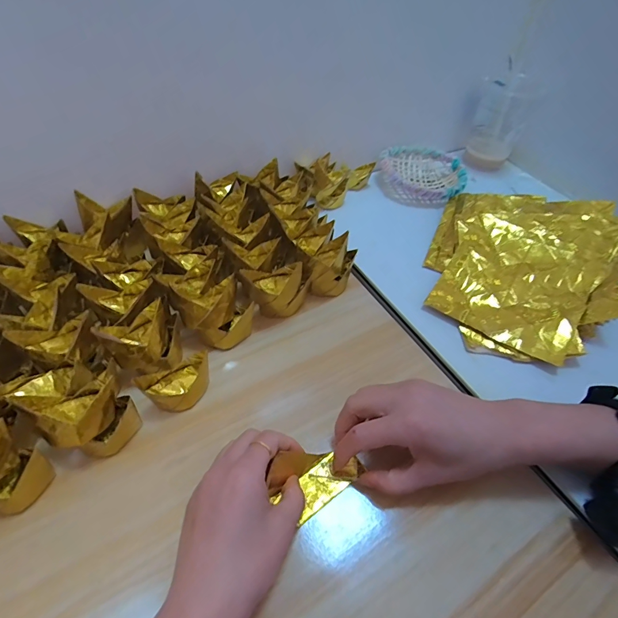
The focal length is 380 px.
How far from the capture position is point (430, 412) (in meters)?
0.255

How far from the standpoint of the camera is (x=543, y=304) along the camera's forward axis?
389mm

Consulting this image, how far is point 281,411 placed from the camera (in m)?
0.338

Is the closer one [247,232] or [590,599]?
[590,599]

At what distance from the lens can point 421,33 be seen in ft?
1.887

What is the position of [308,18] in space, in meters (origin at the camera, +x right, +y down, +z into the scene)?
(-0.001, -0.514, 0.664)

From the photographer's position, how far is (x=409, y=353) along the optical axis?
1.248 feet

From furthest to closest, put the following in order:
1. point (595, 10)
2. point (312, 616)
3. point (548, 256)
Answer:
point (548, 256)
point (595, 10)
point (312, 616)

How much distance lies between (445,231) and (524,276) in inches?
4.70

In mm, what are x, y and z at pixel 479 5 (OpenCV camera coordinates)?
(217, -387, 479)

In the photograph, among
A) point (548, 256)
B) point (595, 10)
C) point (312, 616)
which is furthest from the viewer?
point (548, 256)

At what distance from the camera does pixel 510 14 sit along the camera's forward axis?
0.445 metres

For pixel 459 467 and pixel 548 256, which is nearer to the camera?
pixel 459 467

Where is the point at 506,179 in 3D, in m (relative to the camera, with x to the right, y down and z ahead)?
(0.326, -0.214, 0.620)

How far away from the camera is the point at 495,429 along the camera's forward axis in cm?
25.7

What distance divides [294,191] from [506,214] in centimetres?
26.4

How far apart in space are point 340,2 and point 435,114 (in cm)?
24.7

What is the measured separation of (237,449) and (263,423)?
6.6 centimetres

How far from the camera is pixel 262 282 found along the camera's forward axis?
1.204 feet

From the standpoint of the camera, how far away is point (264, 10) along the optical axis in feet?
2.278

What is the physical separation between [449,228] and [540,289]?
5.48 inches

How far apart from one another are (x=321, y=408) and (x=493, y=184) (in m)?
0.484
